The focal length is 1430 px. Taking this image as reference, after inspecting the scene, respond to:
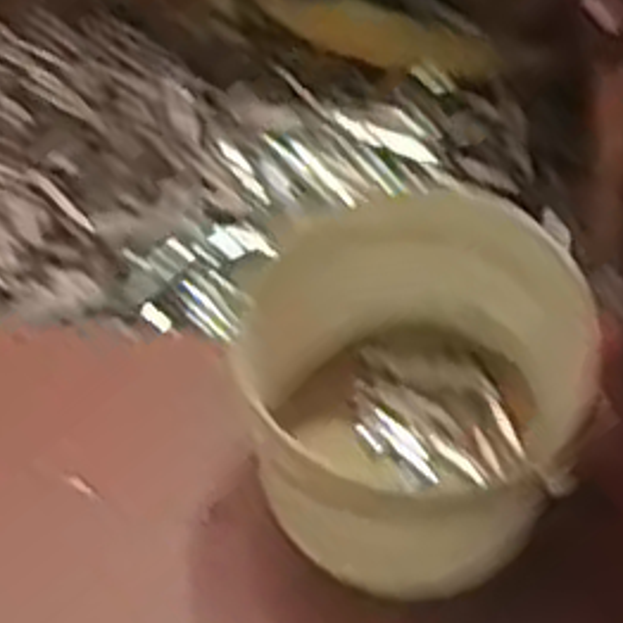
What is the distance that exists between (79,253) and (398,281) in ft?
1.238

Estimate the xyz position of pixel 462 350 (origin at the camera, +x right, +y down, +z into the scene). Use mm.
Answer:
(112, 30, 1067)

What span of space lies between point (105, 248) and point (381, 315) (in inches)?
13.42

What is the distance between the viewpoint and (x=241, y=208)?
4.062 ft

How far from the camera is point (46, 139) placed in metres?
1.330

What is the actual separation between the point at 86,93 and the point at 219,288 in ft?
0.948

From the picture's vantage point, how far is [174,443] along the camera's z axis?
1003mm

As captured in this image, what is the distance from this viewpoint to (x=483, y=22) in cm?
127.0

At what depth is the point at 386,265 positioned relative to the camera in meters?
0.980

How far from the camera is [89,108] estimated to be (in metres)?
1.374

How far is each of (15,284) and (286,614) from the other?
16.62 inches

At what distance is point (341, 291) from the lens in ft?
3.254

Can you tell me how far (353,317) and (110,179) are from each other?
414 millimetres

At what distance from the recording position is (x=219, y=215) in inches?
48.84

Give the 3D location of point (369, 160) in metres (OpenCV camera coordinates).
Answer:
(0.050, -0.128, 1.248)

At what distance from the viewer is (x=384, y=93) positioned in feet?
4.279

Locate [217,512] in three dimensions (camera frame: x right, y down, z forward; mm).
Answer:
(-66, 141, 998)
